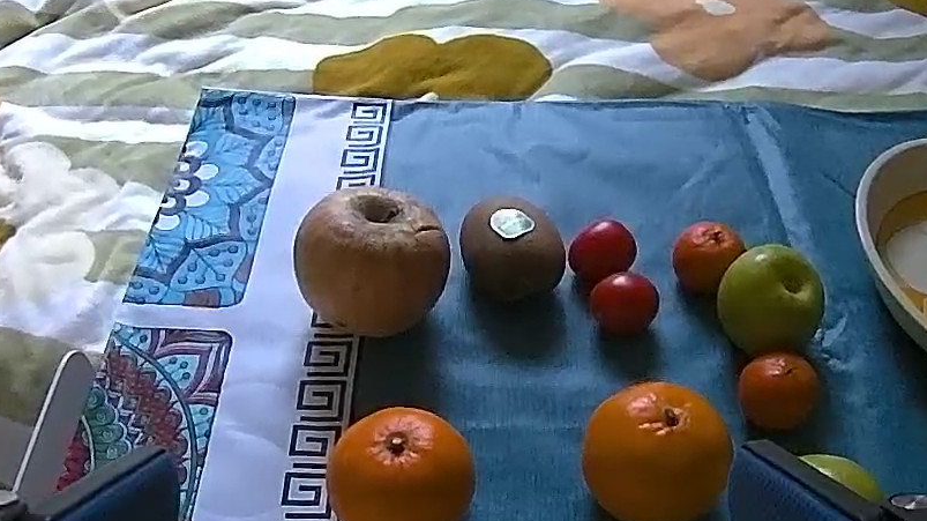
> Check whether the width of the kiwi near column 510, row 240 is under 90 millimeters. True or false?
True.
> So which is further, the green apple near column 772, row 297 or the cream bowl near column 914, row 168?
The cream bowl.
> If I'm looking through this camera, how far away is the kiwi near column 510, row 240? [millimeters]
~408 millimeters.
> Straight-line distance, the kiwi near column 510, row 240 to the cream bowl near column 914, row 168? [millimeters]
~259 millimeters.
